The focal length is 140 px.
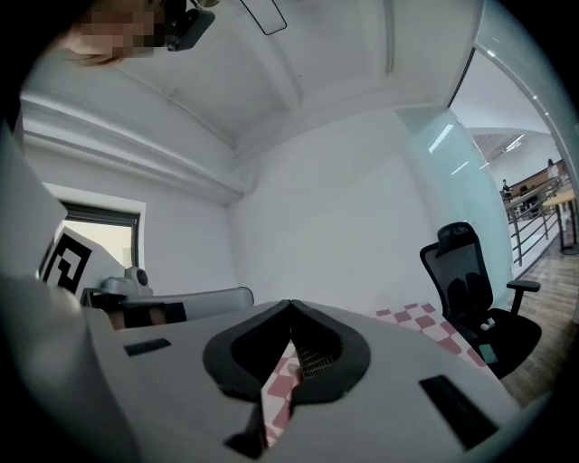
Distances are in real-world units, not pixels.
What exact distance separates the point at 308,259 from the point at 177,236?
51.92 inches

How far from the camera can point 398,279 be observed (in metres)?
0.994

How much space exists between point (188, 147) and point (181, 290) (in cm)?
165.5

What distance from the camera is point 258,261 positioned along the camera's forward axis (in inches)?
61.20

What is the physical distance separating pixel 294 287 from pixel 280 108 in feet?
8.585

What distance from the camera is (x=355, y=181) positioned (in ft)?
3.980

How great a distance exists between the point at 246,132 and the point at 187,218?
5.802ft

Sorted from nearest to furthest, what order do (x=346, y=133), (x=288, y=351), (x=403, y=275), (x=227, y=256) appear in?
1. (x=288, y=351)
2. (x=403, y=275)
3. (x=346, y=133)
4. (x=227, y=256)

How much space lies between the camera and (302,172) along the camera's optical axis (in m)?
1.429

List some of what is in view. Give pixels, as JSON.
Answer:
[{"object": "black office chair", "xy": [470, 290]}]

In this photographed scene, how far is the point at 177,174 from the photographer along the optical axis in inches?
39.03

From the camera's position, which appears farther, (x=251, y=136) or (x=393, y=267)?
(x=251, y=136)

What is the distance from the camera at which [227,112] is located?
1.599m

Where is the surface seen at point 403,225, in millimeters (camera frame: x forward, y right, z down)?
(1022, 1007, -56)

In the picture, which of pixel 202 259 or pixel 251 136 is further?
pixel 251 136

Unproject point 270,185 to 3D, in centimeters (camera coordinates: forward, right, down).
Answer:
(157.3, -25.3, -54.9)

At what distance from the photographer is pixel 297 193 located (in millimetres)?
1432

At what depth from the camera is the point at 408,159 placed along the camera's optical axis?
1010 mm
